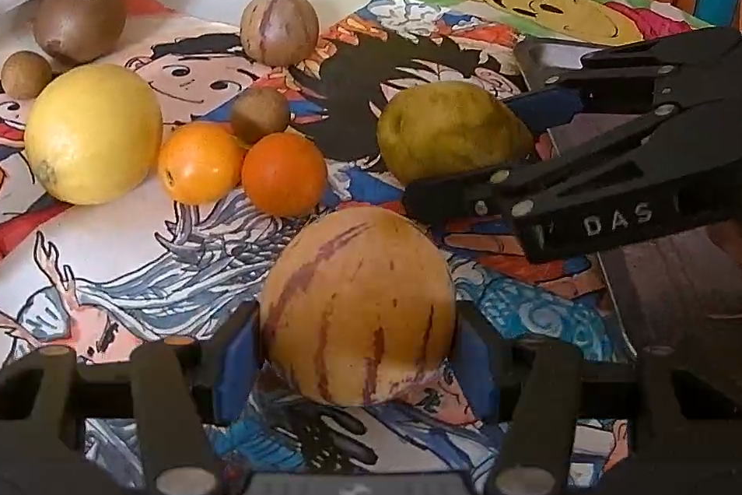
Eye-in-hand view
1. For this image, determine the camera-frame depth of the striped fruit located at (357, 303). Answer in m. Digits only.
0.122
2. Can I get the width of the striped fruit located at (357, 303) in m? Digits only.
0.044
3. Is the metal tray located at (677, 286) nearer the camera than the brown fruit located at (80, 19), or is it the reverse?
metal tray
